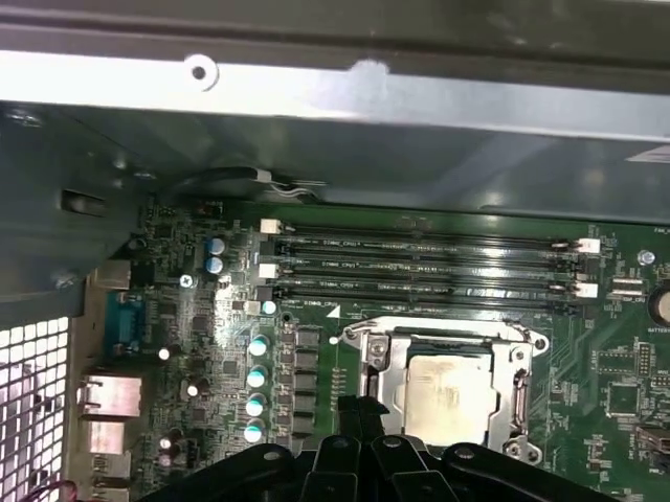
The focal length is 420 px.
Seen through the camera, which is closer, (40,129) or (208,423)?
(40,129)

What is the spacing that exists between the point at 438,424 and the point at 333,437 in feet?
0.331

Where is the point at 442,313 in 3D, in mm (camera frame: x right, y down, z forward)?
(54, 28, 204)

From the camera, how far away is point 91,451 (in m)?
0.173

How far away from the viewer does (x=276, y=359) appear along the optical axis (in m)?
0.203

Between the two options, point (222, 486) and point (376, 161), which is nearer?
point (222, 486)

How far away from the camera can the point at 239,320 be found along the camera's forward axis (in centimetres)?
20.3

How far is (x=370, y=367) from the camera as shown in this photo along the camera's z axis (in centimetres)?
20.0

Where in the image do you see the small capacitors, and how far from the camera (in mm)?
(257, 378), 194 mm

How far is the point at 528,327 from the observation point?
0.205m

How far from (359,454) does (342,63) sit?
0.092 metres

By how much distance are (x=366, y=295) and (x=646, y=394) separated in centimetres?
15.0

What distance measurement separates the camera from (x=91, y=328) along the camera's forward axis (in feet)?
0.587

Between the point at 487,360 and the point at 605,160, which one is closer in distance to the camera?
the point at 605,160

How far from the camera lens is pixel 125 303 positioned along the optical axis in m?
0.198

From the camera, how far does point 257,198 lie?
20.0cm

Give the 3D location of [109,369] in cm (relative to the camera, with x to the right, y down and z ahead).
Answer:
(-9.7, 5.0, 17.9)
